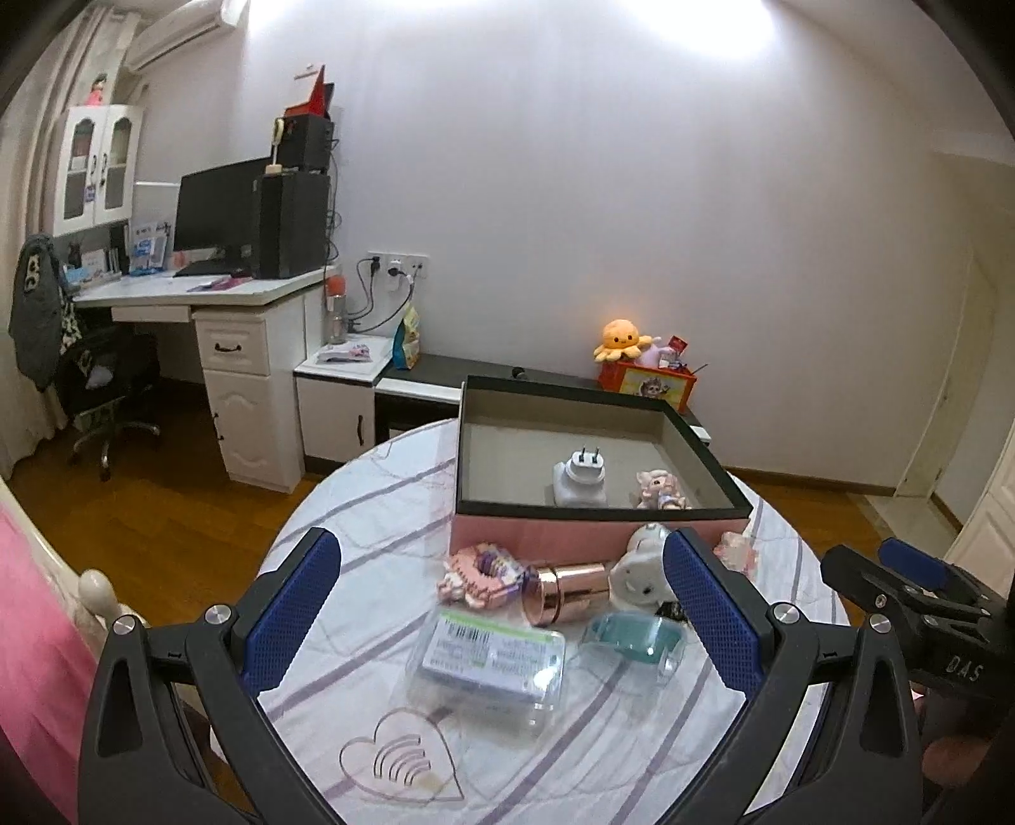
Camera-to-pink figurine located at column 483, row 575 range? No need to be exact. 0.26 m
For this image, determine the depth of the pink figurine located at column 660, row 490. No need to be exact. 0.36 m
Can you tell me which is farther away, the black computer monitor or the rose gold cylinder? the black computer monitor
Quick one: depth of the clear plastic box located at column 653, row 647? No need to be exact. 0.20 m
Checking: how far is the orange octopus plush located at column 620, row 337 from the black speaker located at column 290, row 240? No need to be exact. 1.19 m
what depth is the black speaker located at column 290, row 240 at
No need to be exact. 1.07 m
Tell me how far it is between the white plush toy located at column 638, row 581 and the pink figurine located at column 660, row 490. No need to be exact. 0.13 m
